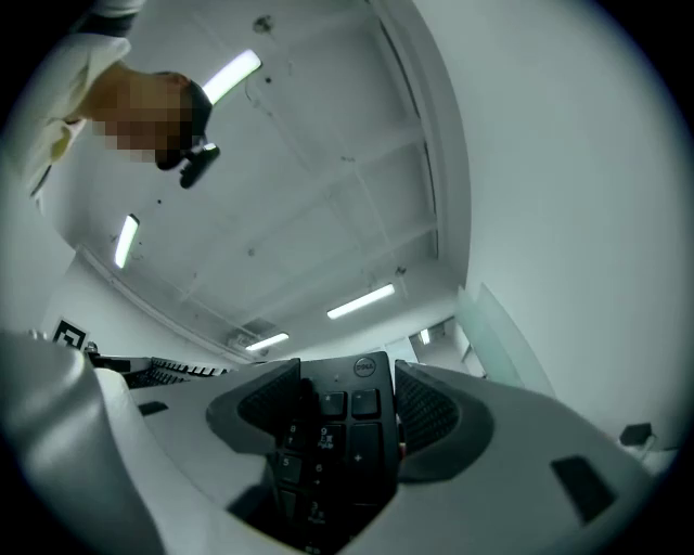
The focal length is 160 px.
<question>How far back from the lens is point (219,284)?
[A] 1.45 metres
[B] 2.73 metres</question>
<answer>[B]</answer>
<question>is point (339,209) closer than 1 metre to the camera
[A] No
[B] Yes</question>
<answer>[A]</answer>
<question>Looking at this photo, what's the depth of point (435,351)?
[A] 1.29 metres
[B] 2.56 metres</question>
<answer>[B]</answer>
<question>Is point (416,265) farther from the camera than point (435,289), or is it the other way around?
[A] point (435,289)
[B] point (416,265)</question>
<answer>[B]</answer>
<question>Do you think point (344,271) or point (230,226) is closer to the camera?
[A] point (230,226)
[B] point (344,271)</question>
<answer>[A]</answer>
